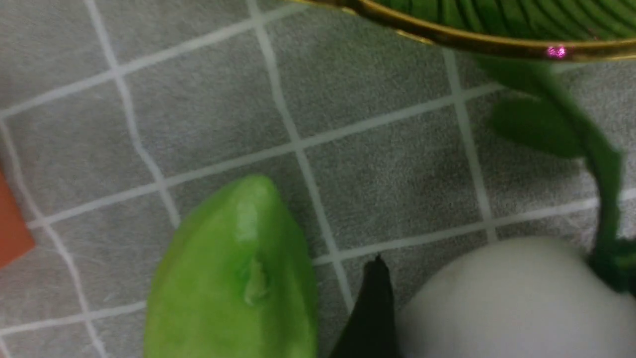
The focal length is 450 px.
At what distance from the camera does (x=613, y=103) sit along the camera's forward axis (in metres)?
0.124

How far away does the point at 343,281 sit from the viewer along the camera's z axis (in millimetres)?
154

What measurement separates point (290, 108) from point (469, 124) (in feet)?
0.179

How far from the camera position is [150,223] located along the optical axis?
0.535ft

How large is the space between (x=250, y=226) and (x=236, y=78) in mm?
56

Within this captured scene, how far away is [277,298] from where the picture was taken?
0.116m

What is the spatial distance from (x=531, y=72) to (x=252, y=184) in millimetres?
82

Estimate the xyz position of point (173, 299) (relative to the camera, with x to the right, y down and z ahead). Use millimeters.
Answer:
(-40, 29, 117)

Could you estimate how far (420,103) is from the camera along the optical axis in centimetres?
13.4

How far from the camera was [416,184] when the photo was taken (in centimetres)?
14.0

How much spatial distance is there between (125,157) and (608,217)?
0.510ft

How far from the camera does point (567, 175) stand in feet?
0.430

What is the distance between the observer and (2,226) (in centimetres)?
16.0

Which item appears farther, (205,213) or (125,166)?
(125,166)

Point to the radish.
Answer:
[512, 299]

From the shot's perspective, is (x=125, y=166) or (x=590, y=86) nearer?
(x=590, y=86)

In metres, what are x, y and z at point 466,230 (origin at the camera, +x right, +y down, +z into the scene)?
(0.043, 0.014, 0.141)
